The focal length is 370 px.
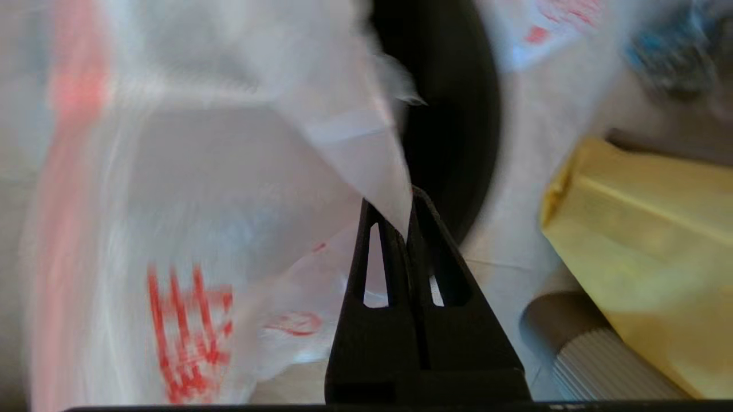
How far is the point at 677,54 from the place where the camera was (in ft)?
1.436

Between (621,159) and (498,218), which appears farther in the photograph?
(498,218)

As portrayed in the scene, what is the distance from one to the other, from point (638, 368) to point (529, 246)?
20.7 cm

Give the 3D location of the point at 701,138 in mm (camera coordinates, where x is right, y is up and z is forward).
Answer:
(485, 98, 520)

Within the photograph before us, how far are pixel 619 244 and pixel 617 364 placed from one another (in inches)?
6.45

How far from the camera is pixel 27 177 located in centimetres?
42.5

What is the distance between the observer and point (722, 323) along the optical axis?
1.183ft

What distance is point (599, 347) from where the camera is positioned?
50.4 cm

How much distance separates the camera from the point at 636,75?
0.499m

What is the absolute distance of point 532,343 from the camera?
607 mm

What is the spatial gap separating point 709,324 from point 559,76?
33.3 centimetres

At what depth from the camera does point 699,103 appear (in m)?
0.480

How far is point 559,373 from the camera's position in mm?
543

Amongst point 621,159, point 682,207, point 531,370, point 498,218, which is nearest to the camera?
point 682,207

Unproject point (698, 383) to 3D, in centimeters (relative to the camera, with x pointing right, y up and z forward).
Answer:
(35.8, -19.1, 38.7)

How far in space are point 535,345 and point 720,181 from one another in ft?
1.182

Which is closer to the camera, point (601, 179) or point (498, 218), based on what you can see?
point (601, 179)

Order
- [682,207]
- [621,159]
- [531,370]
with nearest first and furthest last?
[682,207] → [621,159] → [531,370]

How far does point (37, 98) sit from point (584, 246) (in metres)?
0.685

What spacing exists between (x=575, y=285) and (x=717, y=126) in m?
0.304

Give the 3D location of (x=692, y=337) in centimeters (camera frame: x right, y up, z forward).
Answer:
(35.5, -14.3, 39.1)

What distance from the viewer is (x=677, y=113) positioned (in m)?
0.512
